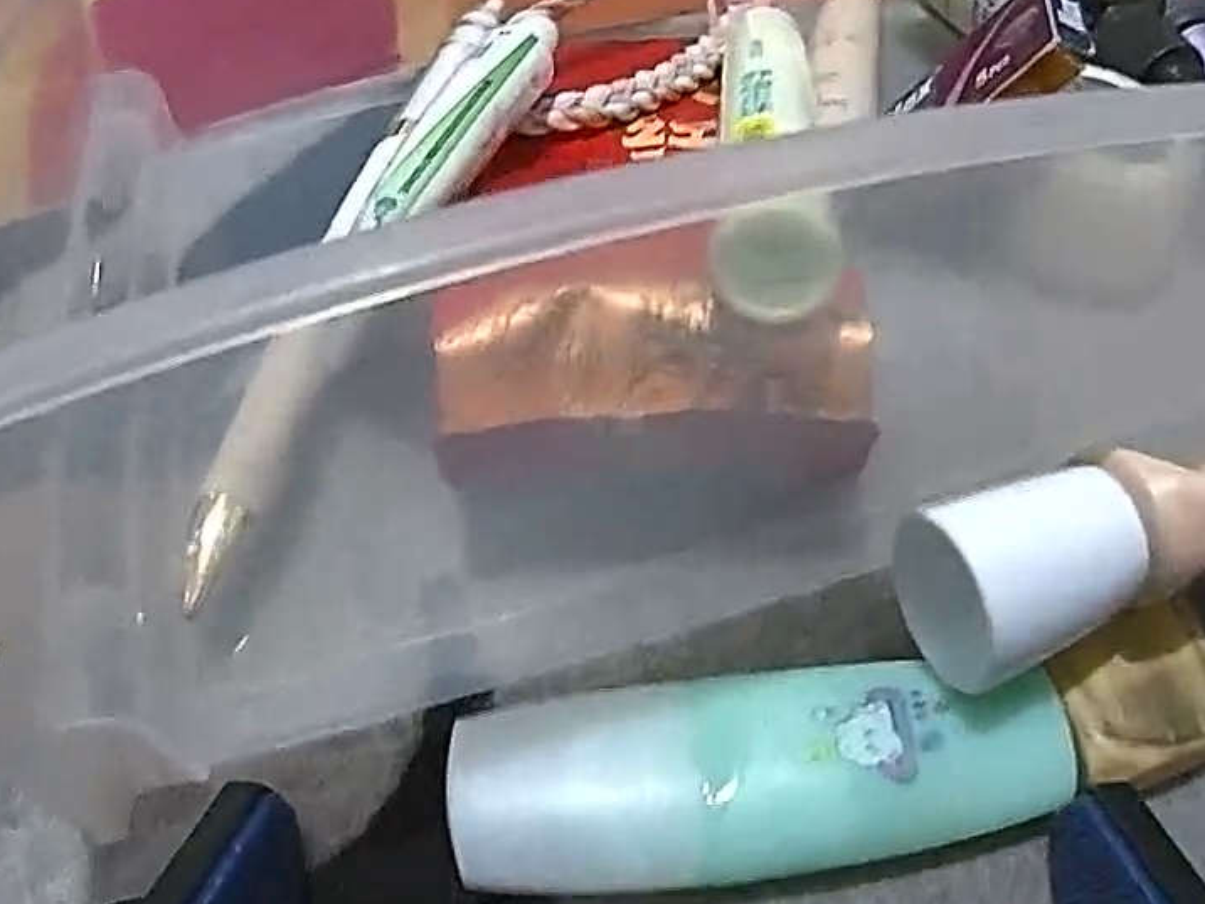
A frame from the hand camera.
Moving at the same steady speed straight from the camera, which could the gripper reach last, the pale green tube @ (749,776) or the pen @ (488,76)?
the pen

Someone named the side of the pale green tube @ (749,776) that the white cap @ (1002,578) is on and got it right. Which side did they name, left or right?
right

Cropping away the upper part of the picture bit by bit, which of the pen @ (488,76) or the pale green tube @ (749,776) is the last to remain?
the pale green tube

If someone at the camera is told to take the leftmost of the two, which do they pick, the pen @ (488,76) or the pale green tube @ (749,776)?
the pen

After a horizontal mirror of the image, is the white cap @ (1002,578) found to the left or right of the pen @ (488,76)?
left

When rendering a z-buffer whose values increase with distance from the camera, which has the larger value, the white cap @ (1002,578) or the pen @ (488,76)?
the pen

